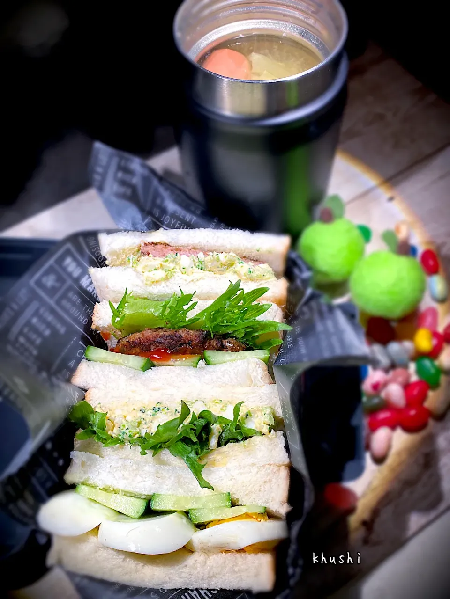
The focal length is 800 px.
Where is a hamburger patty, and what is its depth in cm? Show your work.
Pixel: (176, 341)
Edge pixels: (117, 341), (243, 344)
Size in pixels = √((243 − 117)² + (344 − 341)²) = 126 px
Actual size ≈ 6.5 cm
Depth = focal length × actual size ÷ size in pixels = 800 × 6.5 ÷ 126 = 41.3 cm
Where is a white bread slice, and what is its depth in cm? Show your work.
Pixel: (164, 566)
Edge pixels: (48, 555), (273, 577)
Size in pixels = √((273 − 48)² + (577 − 555)²) = 226 px
Actual size ≈ 11.5 cm
Depth = focal length × actual size ÷ size in pixels = 800 × 11.5 ÷ 226 = 40.7 cm
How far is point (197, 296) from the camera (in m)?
0.416
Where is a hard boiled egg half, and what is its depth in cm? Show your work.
Pixel: (237, 535)
Edge pixels: (187, 543), (287, 526)
Size in pixels = √((287 − 187)² + (543 − 526)²) = 101 px
Actual size ≈ 5.0 cm
Depth = focal length × actual size ÷ size in pixels = 800 × 5.0 ÷ 101 = 39.6 cm
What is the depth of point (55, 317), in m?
0.448
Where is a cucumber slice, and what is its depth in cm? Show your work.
Pixel: (188, 502)
Edge pixels: (150, 504), (230, 500)
Size in pixels = √((230 − 150)² + (504 − 500)²) = 80 px
Actual size ≈ 4.0 cm
Depth = focal length × actual size ÷ size in pixels = 800 × 4.0 ÷ 80 = 40.0 cm
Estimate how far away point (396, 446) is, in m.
0.556
